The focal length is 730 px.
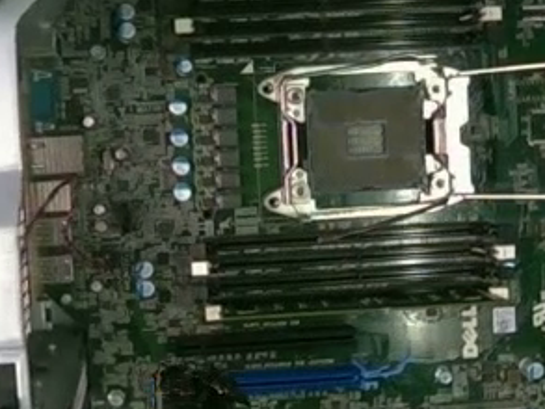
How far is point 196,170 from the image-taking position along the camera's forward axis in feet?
1.175

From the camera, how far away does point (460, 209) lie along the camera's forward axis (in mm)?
384

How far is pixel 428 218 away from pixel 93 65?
0.182 m

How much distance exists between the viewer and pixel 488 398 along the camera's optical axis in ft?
1.296

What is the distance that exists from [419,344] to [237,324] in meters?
0.093

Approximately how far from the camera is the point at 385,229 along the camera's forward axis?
14.83 inches

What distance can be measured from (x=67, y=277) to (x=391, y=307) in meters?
0.160

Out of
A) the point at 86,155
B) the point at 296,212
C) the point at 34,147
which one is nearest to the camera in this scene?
the point at 34,147

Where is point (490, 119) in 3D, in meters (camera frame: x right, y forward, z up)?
(0.107, 0.383, 0.043)

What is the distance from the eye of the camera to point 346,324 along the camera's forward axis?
1.236 feet

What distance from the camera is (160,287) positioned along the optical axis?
1.181 ft

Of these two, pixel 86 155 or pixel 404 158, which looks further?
pixel 404 158

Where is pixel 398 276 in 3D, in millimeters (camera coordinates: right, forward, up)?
(61, 378, -35)

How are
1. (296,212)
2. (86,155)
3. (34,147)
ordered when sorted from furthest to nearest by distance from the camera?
(296,212) > (86,155) > (34,147)

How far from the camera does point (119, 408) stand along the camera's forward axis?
36.2 cm

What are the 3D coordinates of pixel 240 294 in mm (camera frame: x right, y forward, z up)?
(-16, 362, -44)

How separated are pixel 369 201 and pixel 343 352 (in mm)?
76

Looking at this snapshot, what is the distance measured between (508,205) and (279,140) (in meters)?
0.121

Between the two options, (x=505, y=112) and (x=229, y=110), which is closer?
(x=229, y=110)

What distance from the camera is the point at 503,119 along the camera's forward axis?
385 mm

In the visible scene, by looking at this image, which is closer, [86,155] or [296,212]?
[86,155]

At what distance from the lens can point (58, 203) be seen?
320mm

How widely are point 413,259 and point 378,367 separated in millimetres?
57
